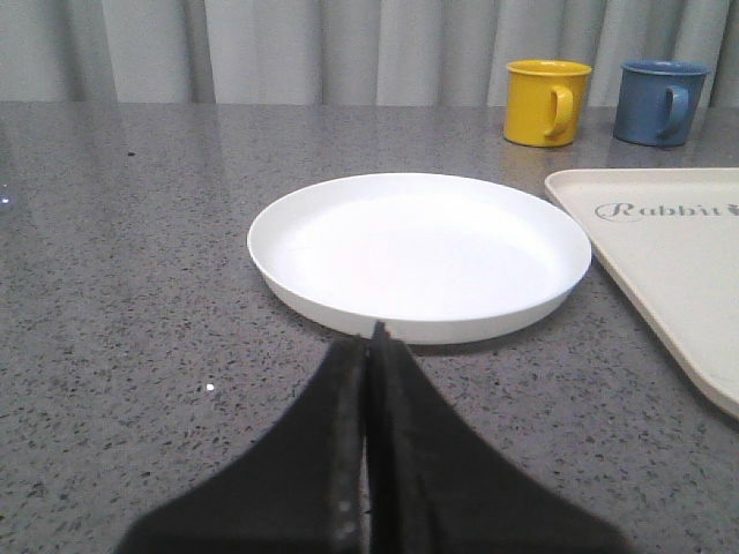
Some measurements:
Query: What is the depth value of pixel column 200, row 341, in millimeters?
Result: 253 millimeters.
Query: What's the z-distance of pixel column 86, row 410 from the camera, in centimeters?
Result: 21.4 centimeters.
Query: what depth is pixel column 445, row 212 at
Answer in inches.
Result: 15.0 inches.
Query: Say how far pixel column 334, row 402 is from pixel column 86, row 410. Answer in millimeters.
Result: 163 millimeters.
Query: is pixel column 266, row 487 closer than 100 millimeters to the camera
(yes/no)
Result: Yes.
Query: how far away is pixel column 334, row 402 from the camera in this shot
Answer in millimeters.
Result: 91 millimeters.
